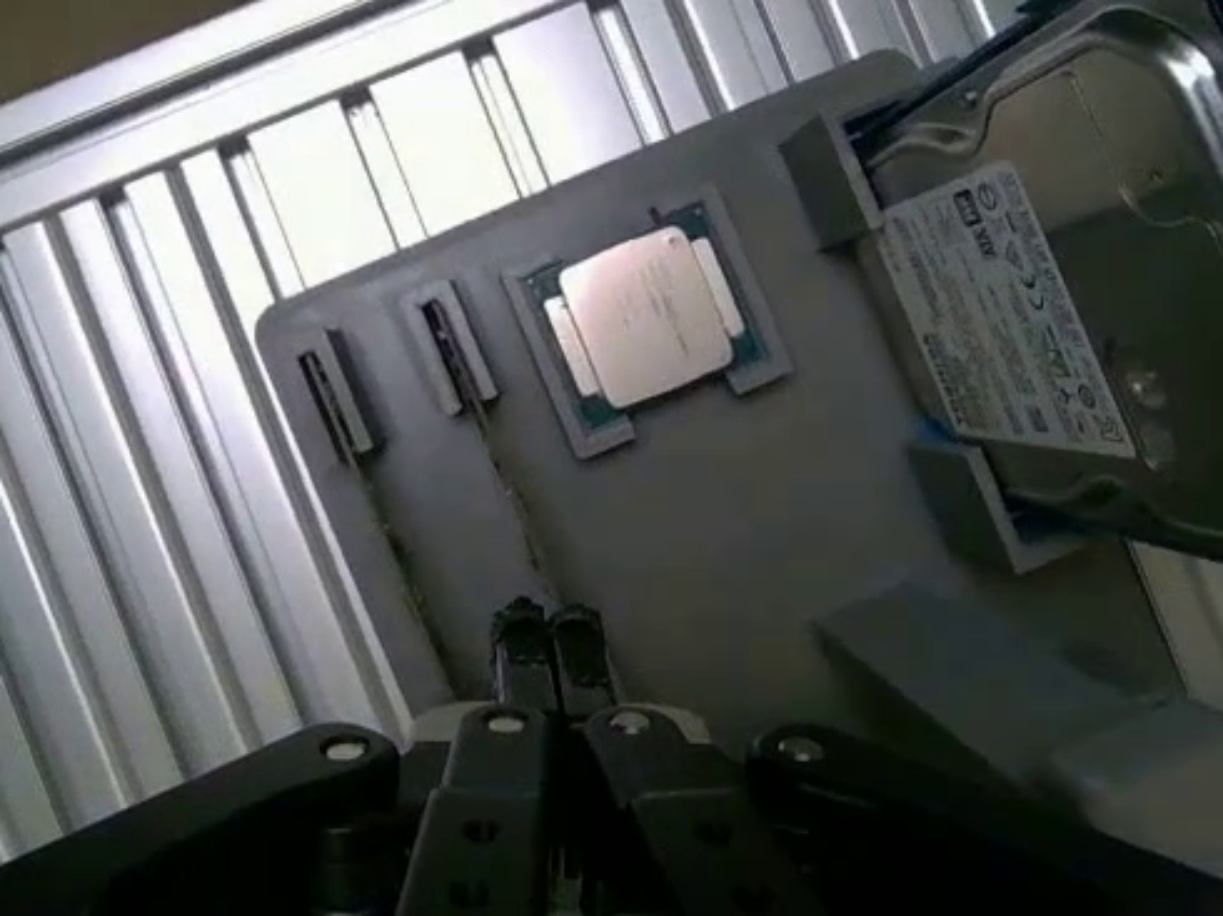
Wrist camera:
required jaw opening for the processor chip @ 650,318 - 5 centimetres
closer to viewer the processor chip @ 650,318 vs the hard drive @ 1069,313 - The hard drive
